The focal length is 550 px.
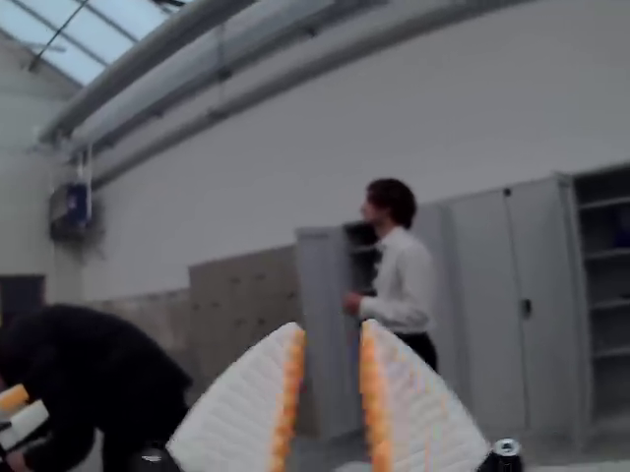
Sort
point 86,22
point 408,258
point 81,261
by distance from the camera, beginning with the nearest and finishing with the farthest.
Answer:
point 408,258 → point 86,22 → point 81,261

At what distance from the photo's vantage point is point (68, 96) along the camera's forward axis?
725.1 centimetres

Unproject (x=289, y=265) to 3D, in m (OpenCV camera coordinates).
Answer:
(-0.284, 0.175, 4.810)

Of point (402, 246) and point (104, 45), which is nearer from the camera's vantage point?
point (402, 246)

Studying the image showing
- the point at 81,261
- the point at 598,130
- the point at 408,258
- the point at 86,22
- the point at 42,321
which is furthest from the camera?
the point at 81,261

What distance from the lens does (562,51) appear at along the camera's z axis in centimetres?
343.7

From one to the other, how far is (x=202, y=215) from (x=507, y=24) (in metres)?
3.75

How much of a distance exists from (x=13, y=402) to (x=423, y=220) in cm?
382.4

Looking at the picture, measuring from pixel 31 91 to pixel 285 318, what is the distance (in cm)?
535.3

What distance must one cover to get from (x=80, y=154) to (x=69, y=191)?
2.400 ft

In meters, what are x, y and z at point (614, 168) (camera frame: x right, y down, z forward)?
(2.003, -0.531, 3.185)

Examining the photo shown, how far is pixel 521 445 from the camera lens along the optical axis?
11.061 feet

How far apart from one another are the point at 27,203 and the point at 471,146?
600.5cm

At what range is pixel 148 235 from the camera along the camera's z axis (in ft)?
21.30

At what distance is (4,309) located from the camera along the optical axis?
6033 mm

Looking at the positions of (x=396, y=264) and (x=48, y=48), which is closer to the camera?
(x=396, y=264)

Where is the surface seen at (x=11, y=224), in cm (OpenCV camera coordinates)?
(-434.1, -30.0, 641.8)

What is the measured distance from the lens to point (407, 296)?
229.2cm

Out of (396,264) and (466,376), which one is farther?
(466,376)

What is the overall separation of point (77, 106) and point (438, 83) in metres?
4.87

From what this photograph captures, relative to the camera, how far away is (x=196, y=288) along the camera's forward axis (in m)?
5.64

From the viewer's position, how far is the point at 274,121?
5210 millimetres

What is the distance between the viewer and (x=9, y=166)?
642.7 centimetres
